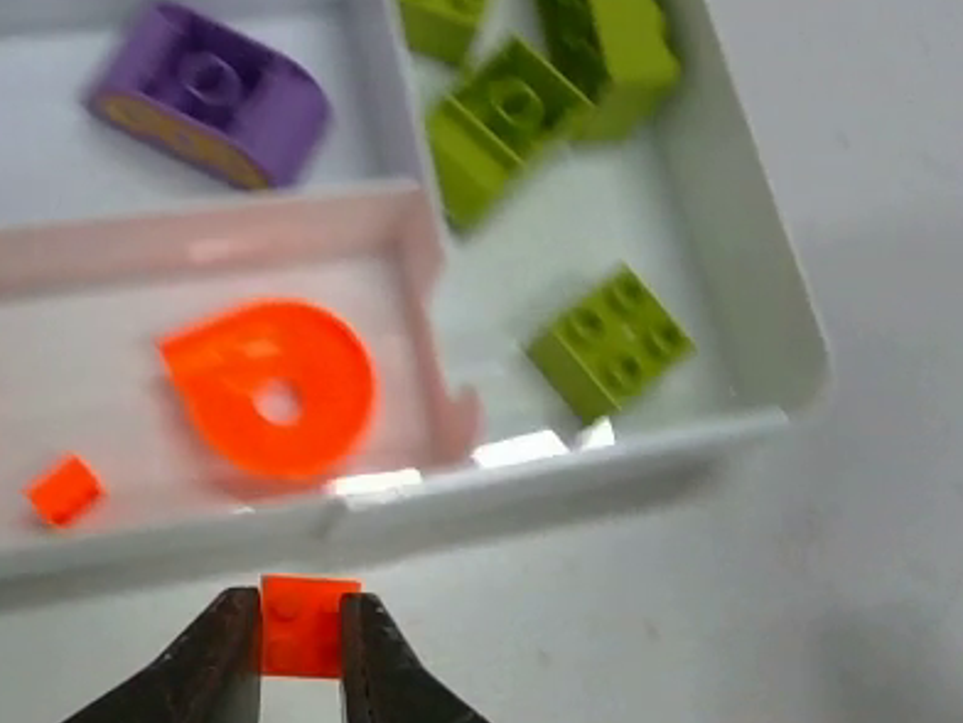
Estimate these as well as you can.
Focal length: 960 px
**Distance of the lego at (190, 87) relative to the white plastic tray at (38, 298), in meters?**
0.069 meters or so.

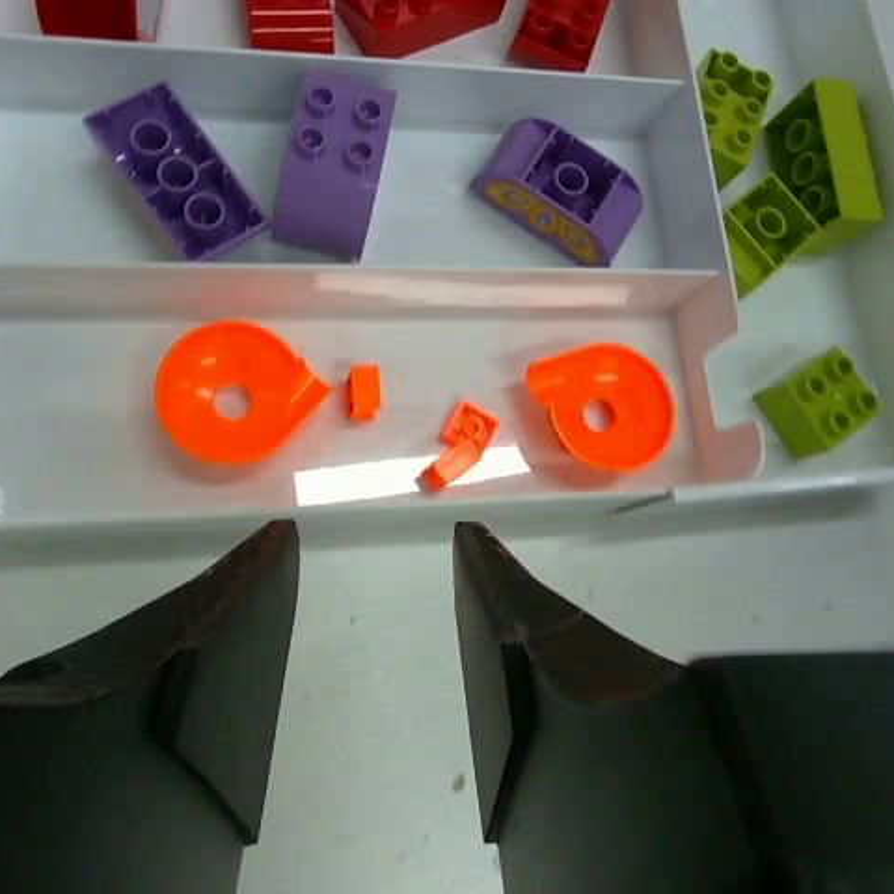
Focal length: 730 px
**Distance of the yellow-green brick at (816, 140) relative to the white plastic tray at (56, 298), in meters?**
0.302 meters or so.

